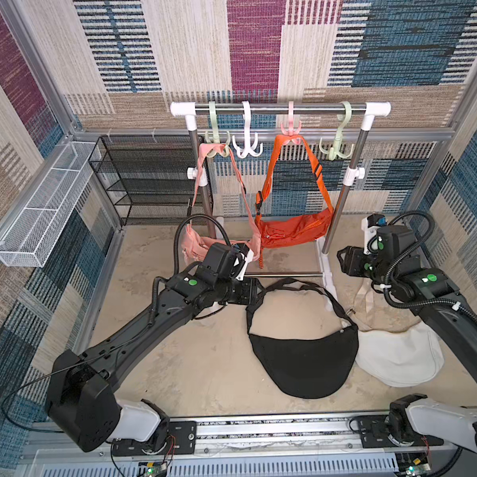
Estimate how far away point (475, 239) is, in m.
0.89
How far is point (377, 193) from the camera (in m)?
1.19
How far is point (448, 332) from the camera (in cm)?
48.5
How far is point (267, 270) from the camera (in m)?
1.07
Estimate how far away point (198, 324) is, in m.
0.94
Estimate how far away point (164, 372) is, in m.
0.86
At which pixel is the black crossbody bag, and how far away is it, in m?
(309, 367), 0.829 m
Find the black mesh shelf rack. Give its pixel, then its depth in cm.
(154, 171), 109.2 cm
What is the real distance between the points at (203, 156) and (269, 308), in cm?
52.1
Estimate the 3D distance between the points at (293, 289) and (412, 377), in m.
0.41
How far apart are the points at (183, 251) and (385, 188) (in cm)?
80.9
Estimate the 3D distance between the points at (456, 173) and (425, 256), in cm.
32.5
